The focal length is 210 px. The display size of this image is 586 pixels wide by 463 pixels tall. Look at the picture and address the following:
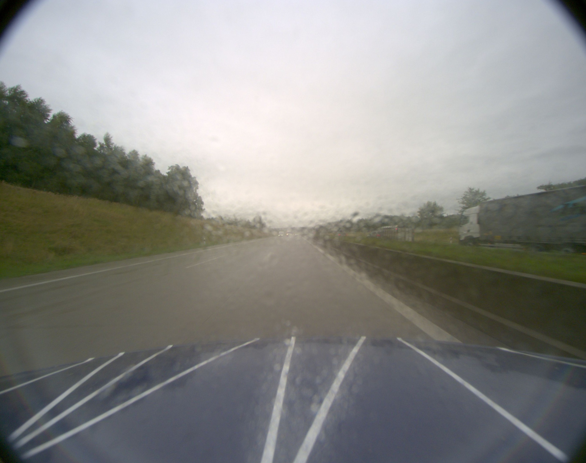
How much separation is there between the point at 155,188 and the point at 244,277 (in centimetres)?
5007

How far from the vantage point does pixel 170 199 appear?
56529 mm

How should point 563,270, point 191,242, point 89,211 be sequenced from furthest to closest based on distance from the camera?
point 191,242 > point 89,211 > point 563,270

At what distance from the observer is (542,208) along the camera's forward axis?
12514mm

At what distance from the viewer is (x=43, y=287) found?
7.35 m

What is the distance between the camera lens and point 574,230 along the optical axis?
11.1 m

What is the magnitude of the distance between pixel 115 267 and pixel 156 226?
2039cm

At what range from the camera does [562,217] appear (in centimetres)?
1159

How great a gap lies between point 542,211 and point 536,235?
151 cm

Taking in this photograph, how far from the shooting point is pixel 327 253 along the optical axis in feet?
47.0

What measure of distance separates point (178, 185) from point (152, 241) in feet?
139

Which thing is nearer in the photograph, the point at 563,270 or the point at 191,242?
the point at 563,270

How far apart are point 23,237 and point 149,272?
1201 centimetres

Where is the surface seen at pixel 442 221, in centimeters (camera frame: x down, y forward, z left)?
(-371, 6370, -4584)

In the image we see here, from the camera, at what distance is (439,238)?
36.6 metres

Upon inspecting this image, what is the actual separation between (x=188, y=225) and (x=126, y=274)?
1333 inches

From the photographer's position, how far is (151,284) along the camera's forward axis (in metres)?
7.17

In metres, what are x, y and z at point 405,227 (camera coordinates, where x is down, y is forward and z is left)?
(-0.64, 21.70, -11.77)

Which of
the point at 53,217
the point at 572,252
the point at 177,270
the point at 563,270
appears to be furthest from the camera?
the point at 53,217

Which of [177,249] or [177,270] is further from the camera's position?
[177,249]

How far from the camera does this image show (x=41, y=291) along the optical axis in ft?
22.0

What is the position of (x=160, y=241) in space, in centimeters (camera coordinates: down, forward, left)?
(94, 2409, 1561)

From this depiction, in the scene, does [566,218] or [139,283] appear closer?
[139,283]
